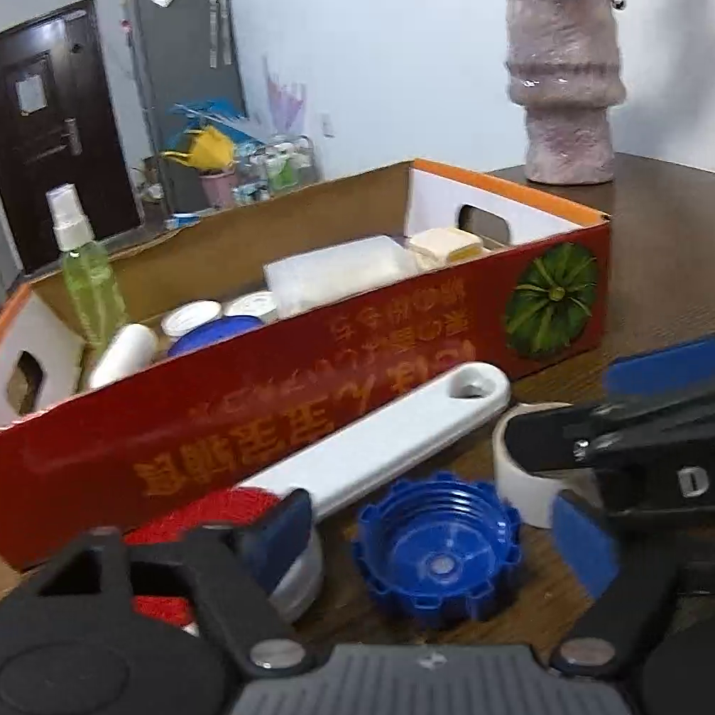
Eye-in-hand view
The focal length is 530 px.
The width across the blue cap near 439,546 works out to 2.0 inches.
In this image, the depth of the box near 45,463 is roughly 6.3 inches.
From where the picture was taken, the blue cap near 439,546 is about 6.7 inches away.
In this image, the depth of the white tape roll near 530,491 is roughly 6.9 inches.
